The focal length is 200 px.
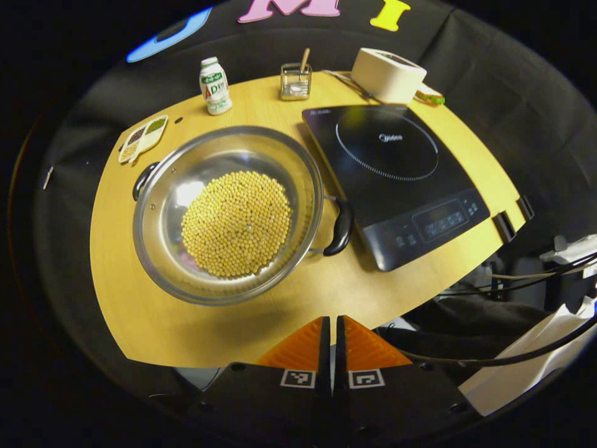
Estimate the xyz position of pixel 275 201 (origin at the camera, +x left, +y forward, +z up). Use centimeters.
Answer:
(3.5, 29.4, 3.8)

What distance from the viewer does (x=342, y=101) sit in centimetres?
42.4

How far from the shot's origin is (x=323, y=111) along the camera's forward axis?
1.072 ft

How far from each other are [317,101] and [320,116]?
16.8 centimetres

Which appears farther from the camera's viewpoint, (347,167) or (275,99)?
(275,99)

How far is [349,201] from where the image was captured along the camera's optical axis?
0.256 m

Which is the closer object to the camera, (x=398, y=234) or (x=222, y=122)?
(x=398, y=234)

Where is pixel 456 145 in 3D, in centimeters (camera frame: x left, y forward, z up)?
(-40.9, 36.6, 24.7)

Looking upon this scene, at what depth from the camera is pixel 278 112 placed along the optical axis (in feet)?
1.334

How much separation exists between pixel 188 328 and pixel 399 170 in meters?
0.437

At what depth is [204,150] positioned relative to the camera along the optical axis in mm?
284

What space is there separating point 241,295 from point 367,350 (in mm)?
156

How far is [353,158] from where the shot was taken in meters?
0.280

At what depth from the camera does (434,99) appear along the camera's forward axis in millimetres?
394

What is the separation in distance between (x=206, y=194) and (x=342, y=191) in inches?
8.54

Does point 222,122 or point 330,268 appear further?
point 222,122

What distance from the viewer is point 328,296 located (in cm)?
25.4

